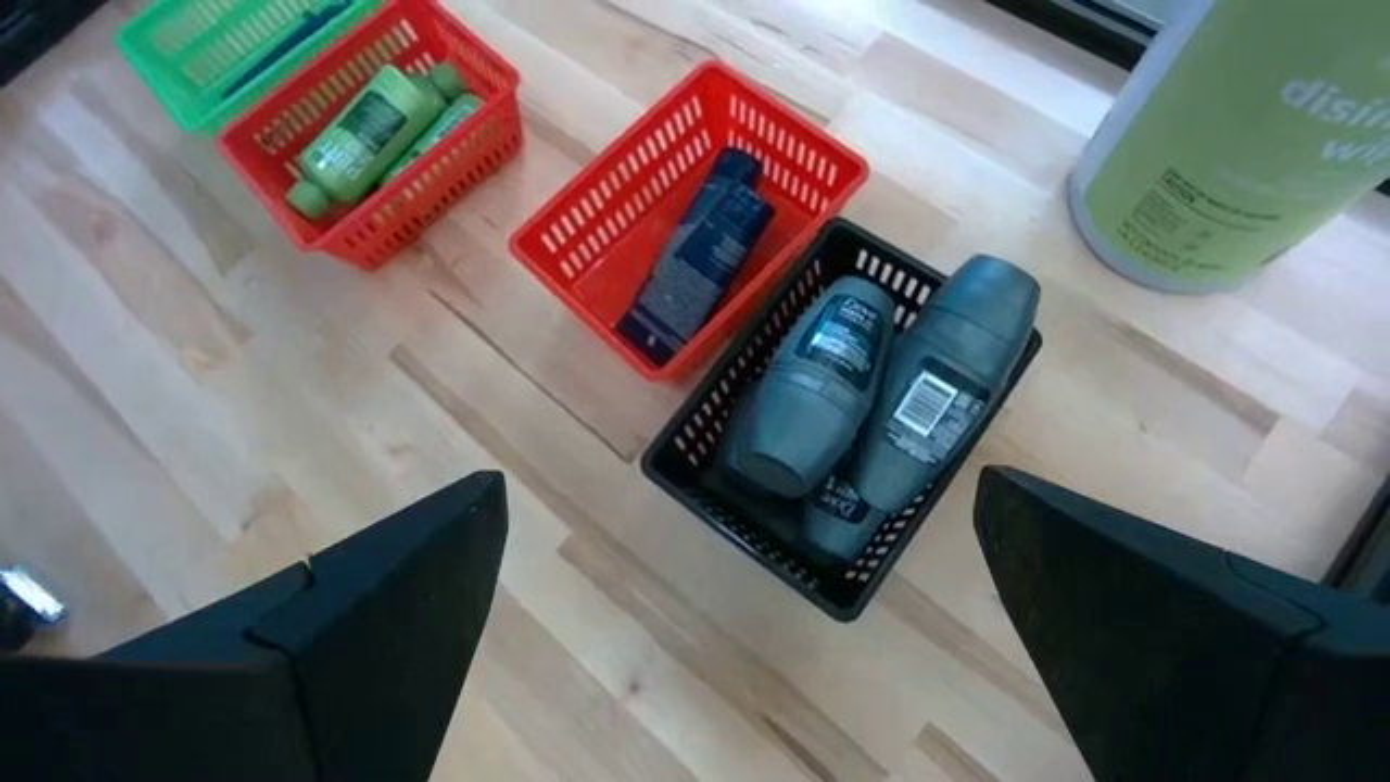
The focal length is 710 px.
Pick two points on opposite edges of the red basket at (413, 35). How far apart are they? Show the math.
Actual size ≈ 15.2 cm
Edge pixels: (276, 220), (489, 48)
Size in pixels = √((489 − 276)² + (220 − 48)²) = 274 px
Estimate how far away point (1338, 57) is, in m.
0.220
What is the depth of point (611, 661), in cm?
33.4
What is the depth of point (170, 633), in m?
0.060
